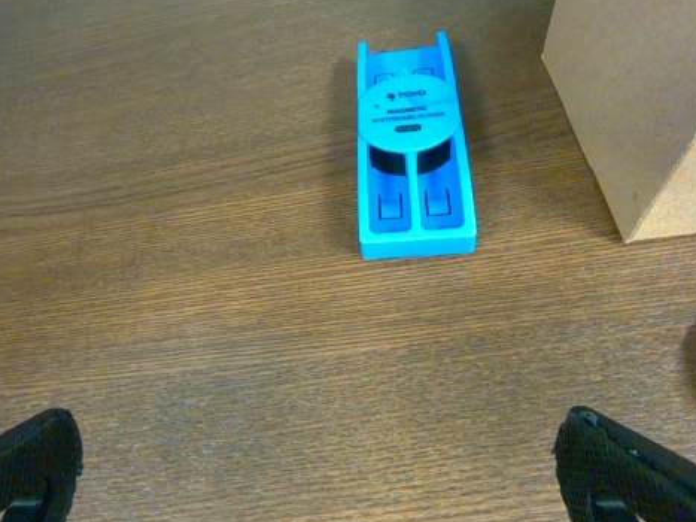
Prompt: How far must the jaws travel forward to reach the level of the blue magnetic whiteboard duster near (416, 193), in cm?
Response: About 14.3 cm, forward only.

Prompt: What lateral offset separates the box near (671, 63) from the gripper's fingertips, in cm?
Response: My estimate is 12.0 cm to the right.

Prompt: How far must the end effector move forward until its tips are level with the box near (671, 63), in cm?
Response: Still 10.7 cm.

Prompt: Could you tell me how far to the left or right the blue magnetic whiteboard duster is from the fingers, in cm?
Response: 4.3 cm to the right.

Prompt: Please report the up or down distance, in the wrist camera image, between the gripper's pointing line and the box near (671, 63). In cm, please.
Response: Move 6.1 cm up.

